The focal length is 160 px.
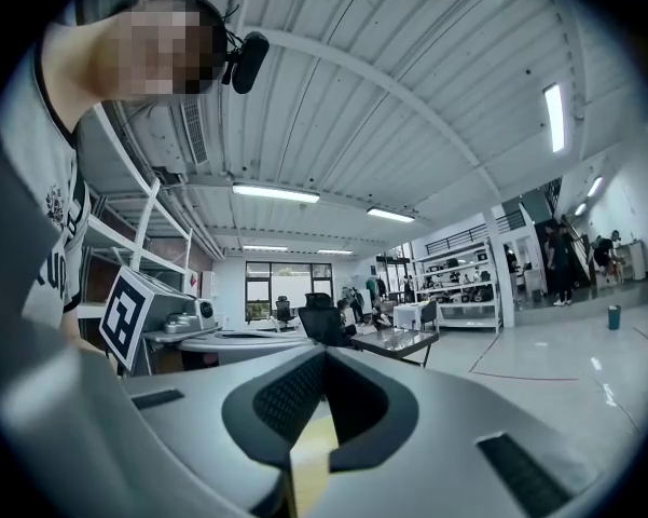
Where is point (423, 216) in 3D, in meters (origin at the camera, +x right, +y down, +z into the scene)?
(2.400, -1.047, 3.521)

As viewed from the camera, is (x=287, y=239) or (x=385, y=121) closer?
(x=385, y=121)

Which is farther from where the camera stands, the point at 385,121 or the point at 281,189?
the point at 281,189

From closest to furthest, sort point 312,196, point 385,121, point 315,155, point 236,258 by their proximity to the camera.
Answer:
point 385,121, point 315,155, point 312,196, point 236,258

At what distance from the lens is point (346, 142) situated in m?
1.662

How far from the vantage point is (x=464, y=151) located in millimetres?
1475

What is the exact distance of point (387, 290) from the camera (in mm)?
4990

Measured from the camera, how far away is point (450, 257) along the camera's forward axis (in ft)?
10.176

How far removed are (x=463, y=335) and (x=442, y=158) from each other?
304.9 cm

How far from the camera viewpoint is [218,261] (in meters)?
4.193

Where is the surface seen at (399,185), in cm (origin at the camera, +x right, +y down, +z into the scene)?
(126.0, -125.0, 245.7)

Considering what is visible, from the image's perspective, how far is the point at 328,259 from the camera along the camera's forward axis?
4834 mm

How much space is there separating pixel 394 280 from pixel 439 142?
13.775 ft

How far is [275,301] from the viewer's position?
168.18 inches

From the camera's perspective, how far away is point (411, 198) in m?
2.823

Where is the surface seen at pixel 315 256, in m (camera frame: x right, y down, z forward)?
(-0.253, -0.079, 4.753)

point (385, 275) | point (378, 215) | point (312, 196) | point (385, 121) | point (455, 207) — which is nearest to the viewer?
point (385, 121)

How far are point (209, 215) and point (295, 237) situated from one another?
6.680 ft

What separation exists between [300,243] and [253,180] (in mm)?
2320

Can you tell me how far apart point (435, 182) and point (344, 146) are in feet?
5.852

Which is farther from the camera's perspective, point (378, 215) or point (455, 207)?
point (455, 207)

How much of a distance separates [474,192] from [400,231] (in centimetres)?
213.7

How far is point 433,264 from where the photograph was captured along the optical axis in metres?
3.503
